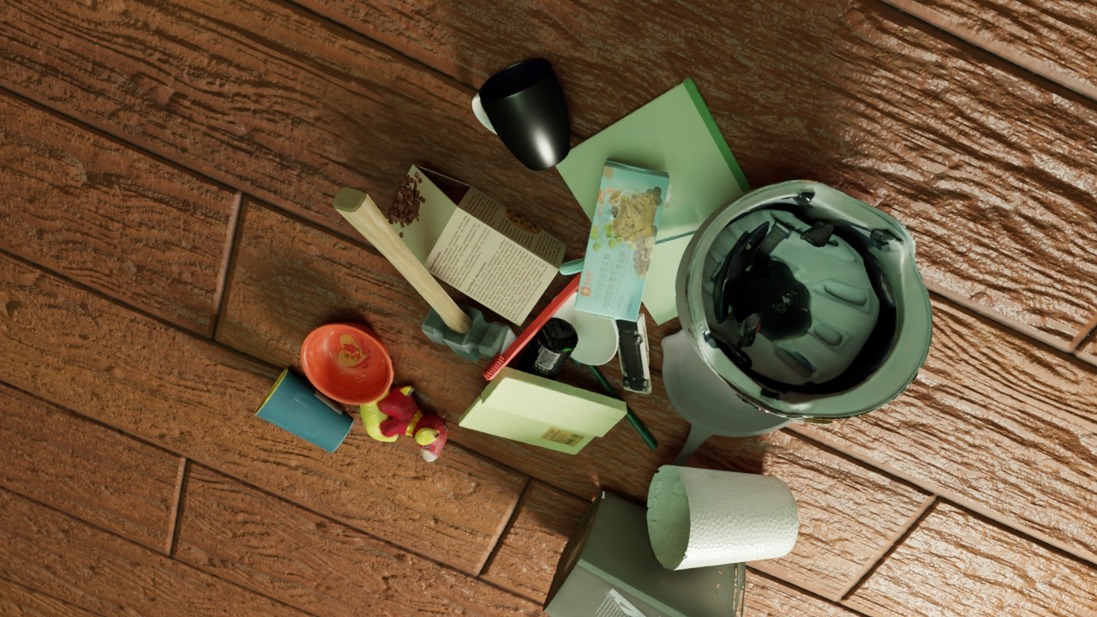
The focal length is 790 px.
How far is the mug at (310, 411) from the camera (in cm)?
112.5
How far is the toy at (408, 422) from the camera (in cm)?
111.1
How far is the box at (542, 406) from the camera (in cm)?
103.6
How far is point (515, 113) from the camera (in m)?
0.825
